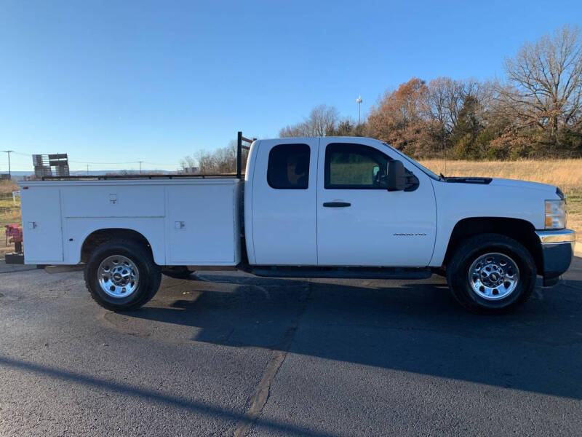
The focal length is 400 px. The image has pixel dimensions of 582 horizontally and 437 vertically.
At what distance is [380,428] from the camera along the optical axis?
2.70 m

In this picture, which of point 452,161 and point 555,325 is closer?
point 555,325

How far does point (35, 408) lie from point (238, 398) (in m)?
1.55

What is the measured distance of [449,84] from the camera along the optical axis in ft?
192

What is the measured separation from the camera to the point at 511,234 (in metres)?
4.99

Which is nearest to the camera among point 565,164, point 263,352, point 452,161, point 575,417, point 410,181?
point 575,417

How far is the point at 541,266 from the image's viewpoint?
4770 mm

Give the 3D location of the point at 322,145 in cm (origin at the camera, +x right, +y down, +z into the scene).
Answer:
(40, -93, 505)

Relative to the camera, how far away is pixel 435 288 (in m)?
6.12

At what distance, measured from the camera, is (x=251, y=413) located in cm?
290

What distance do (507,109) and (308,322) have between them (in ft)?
150

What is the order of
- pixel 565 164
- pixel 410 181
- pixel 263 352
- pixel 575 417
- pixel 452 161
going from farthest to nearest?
pixel 452 161, pixel 565 164, pixel 410 181, pixel 263 352, pixel 575 417

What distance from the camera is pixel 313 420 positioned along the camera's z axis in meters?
2.80

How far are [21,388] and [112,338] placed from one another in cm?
108

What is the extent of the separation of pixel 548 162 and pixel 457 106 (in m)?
31.5

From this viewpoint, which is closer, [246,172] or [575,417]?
[575,417]

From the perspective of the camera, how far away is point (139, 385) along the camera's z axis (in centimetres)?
334

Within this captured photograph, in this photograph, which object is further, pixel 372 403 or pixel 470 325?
pixel 470 325

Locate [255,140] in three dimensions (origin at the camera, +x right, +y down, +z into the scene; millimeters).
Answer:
(-480, -1063, 5379)

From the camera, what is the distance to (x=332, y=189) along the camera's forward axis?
490 centimetres

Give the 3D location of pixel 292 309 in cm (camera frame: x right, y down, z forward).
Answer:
(1, 120, 519)

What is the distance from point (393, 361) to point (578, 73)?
47407mm

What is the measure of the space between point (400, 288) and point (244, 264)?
2.52 m
